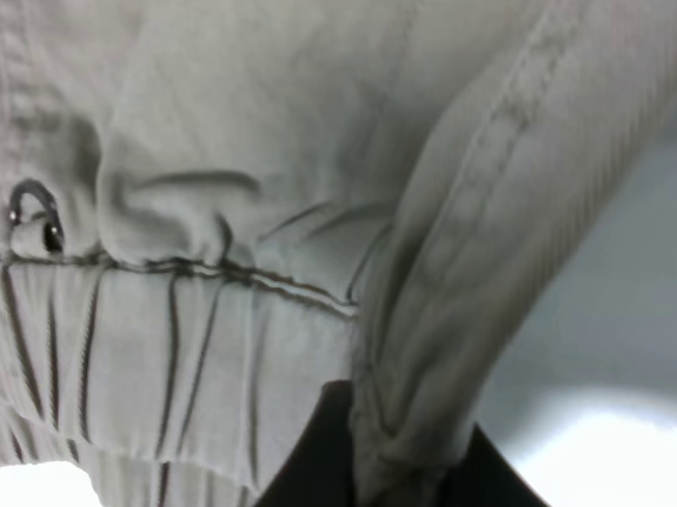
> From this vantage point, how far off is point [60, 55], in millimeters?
164 millimeters.
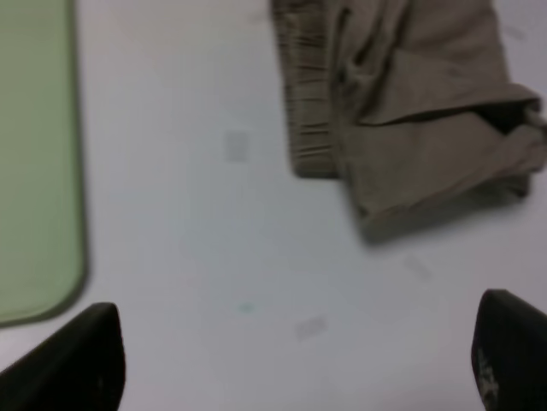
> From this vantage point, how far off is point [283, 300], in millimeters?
392 millimeters.
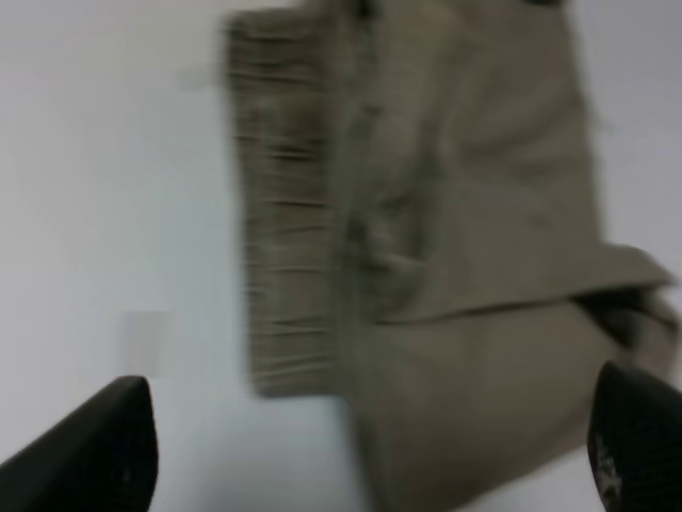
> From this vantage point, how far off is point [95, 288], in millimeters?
262 millimeters.
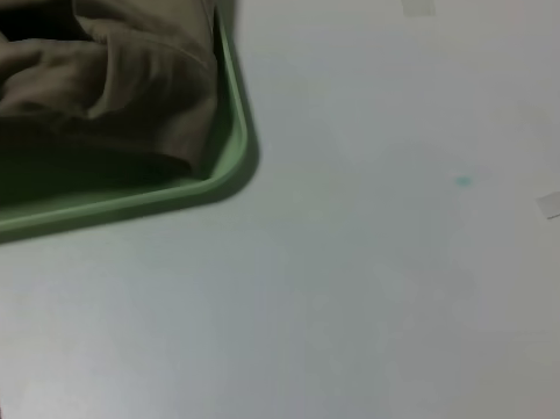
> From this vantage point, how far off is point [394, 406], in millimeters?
326 millimeters.
